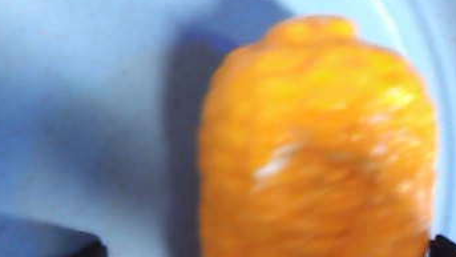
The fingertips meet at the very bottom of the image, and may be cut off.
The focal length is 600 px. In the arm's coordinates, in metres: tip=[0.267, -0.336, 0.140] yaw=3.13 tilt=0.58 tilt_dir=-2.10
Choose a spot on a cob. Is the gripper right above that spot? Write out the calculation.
Cob: pixel (317, 216)
Spot straight below the gripper: (275, 255)
Offset right in the picture ≈ 0.003 m
Offset up in the picture ≈ 0.009 m
Picture right, in the arm's axes = (cos(yaw), sin(yaw)) = (cos(3.13), sin(3.13)) = (-1.000, 0.012)
Picture up, in the arm's axes = (-sin(yaw), cos(yaw)) = (-0.012, -1.000)
Move = offset right × picture right + offset up × picture up = 0.003 × (-1.000, 0.012) + 0.009 × (-0.012, -1.000) = (-0.003, -0.009) m
Goal = tip + move = (0.267, -0.336) + (-0.003, -0.009) = (0.264, -0.345) m
Distance to move = √((-0.003)² + (-0.009)²) = 0.009 m
Lined up (within 0.02 m)? 0.009 < 0.02, so yes
